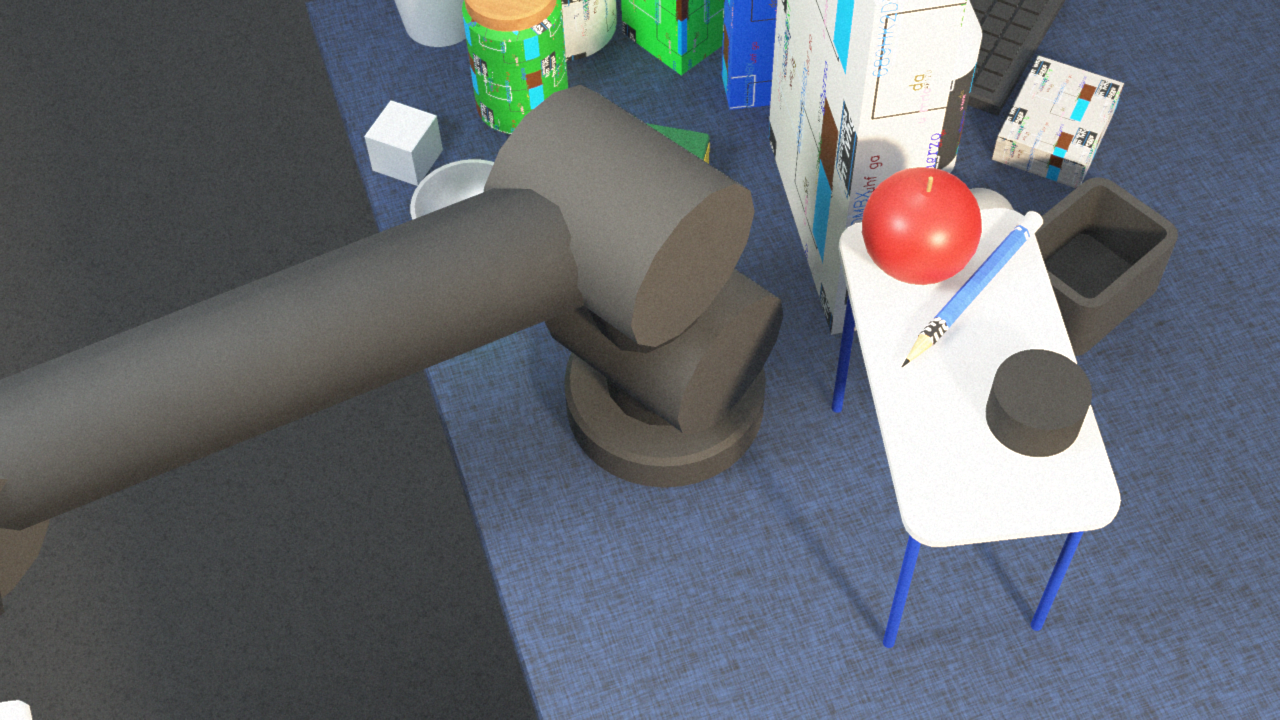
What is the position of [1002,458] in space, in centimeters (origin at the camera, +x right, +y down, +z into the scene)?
(19.5, 5.3, 86.5)

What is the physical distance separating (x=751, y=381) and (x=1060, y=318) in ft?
0.682

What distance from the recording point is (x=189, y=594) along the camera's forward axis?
1785 millimetres

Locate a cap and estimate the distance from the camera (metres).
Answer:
(1038,402), 0.851 metres

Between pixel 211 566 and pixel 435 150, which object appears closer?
pixel 435 150

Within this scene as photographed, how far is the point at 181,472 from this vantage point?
187.5cm

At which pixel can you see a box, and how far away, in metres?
[1057, 122], 1.195 metres

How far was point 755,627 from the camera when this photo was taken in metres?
0.999

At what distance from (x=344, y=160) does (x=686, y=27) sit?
3.315 feet

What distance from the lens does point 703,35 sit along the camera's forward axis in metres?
1.255

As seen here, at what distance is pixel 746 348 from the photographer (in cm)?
99.3

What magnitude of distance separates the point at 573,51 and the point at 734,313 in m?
0.395

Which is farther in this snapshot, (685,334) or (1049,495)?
(685,334)

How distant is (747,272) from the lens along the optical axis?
3.794ft

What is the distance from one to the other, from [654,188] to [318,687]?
3.455ft

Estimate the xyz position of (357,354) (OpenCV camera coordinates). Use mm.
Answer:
(-147, -3, 834)

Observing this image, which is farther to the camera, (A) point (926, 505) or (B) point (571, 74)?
(B) point (571, 74)

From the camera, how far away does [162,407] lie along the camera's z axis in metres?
0.819

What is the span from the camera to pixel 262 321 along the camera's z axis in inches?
32.52
